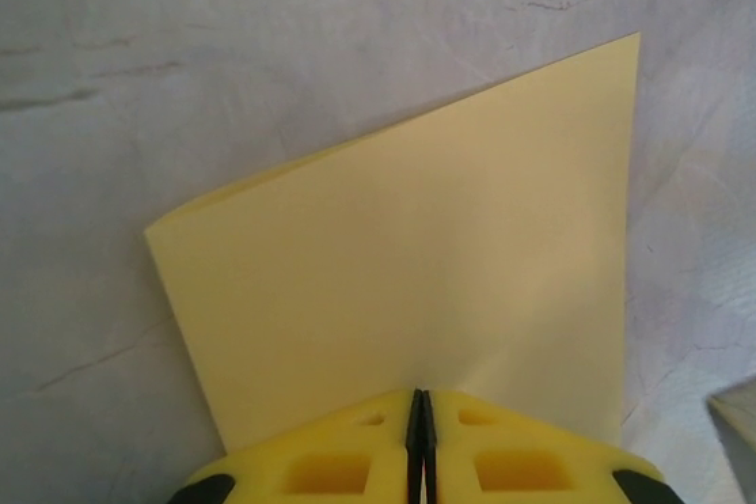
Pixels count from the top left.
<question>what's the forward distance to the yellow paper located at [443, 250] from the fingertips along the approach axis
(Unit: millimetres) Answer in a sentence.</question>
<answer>In the pointing direction, the distance still to close between the jaws and the yellow paper is 7 mm.</answer>
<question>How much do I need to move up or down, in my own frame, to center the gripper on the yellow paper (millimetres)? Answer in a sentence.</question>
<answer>Relative to where the jaws point in the wrist view, the yellow paper is 30 mm up.</answer>
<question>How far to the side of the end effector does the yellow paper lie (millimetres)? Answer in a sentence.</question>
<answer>Relative to the jaws, the side-to-side position of the yellow paper is 4 mm right.</answer>
